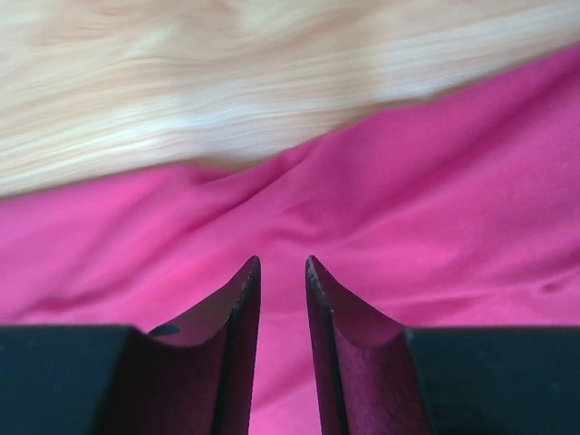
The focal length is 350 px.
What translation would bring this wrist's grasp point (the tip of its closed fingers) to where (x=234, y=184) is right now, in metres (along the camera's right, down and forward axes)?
(-0.027, -0.037, 0.040)

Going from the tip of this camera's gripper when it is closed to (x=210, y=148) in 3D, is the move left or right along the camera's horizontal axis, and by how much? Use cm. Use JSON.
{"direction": "left", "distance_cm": 3.9}

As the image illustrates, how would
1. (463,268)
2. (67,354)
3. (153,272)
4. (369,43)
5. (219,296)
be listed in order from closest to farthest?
(67,354) → (219,296) → (369,43) → (463,268) → (153,272)

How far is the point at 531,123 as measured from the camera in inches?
5.93

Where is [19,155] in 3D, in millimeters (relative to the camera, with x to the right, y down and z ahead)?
(-163, -37, 212)

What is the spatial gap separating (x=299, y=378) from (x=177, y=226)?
130mm

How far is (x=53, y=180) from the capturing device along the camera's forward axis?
0.215 meters

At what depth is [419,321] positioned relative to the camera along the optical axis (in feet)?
0.656

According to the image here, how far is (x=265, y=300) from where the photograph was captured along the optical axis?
0.712 ft

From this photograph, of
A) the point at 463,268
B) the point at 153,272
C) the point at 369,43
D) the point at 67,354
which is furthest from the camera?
the point at 153,272

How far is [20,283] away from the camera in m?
0.254

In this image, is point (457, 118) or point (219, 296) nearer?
point (219, 296)

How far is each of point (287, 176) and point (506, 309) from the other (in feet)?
0.458

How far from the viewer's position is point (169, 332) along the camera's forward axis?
7.1 centimetres

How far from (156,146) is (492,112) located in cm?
16.7

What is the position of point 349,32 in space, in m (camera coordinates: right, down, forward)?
(0.028, -0.081, 0.154)

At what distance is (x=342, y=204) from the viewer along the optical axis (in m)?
0.181

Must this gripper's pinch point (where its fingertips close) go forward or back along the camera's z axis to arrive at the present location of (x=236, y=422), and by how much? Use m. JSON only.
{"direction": "back", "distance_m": 0.071}

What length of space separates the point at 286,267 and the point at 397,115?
4.08 inches

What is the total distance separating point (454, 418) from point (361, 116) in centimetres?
15.5

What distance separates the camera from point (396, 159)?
16.9 centimetres

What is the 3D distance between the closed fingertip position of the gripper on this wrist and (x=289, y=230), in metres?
0.047

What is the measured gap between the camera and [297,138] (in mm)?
178

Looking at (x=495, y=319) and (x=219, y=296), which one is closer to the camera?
(x=219, y=296)

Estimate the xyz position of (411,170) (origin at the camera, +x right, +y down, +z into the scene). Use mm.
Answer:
(61, -22, 169)

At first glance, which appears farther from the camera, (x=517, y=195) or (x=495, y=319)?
(x=495, y=319)

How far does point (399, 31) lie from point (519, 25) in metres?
0.048
